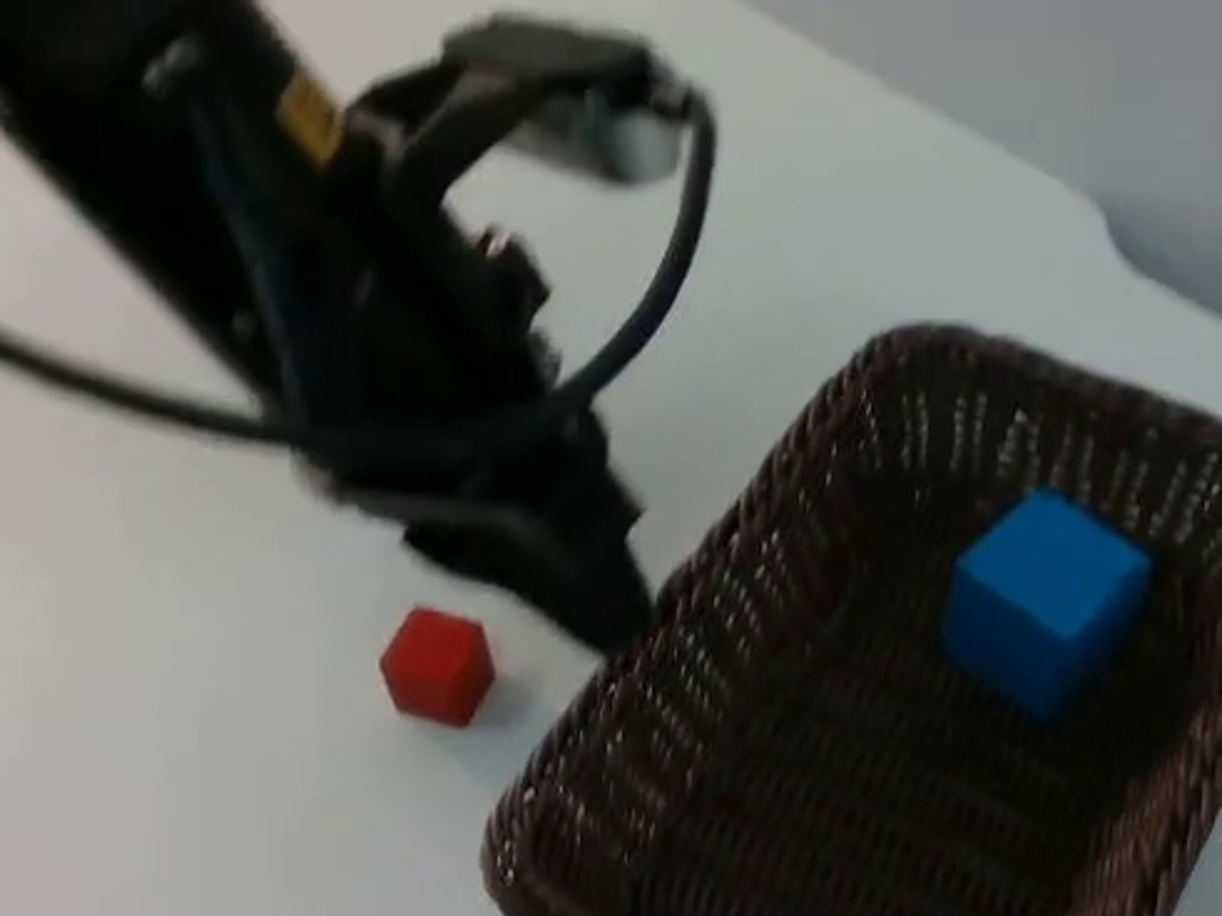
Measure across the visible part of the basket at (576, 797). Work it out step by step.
True size ~ 19.4 cm
Edges: (666, 582), (1200, 849)
Size in pixels = sqrt((1200 - 666)**2 + (849 - 582)**2) = 597 px
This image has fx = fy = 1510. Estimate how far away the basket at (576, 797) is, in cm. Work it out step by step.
Depth = focal length * true size / size in pixels = 1510 * 19.4 / 597 = 49.1 cm
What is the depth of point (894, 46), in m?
0.767
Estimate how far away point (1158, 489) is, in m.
0.576
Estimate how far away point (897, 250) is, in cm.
72.1
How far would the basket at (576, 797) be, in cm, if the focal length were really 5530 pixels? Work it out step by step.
Depth = focal length * true size / size in pixels = 5530 * 19.4 / 597 = 179.7 cm
